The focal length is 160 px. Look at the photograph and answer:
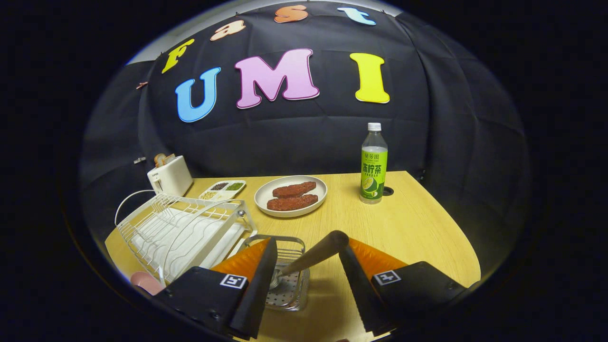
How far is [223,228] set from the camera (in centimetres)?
21.8

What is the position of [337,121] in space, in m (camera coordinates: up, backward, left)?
(0.254, -0.571, -0.116)

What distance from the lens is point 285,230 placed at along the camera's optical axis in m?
0.298

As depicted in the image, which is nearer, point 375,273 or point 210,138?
point 375,273

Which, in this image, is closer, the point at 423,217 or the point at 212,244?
the point at 212,244

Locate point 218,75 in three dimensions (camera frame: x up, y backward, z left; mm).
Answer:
(541, -474, 413)

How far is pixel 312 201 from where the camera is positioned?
1.214 ft

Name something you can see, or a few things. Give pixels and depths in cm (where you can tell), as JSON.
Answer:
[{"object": "basket", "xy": [292, 285], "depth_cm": 16.3}, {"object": "dish rack", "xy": [180, 232]}]

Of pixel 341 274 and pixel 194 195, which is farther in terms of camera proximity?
pixel 194 195

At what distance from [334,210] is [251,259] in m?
0.275

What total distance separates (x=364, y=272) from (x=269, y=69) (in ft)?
2.399

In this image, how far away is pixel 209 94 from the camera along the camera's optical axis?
0.513 metres

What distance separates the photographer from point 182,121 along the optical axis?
564 mm

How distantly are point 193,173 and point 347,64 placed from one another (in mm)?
981

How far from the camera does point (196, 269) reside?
6.0cm

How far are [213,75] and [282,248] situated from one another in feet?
2.750

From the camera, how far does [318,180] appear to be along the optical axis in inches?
17.83

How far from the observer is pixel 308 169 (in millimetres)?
656
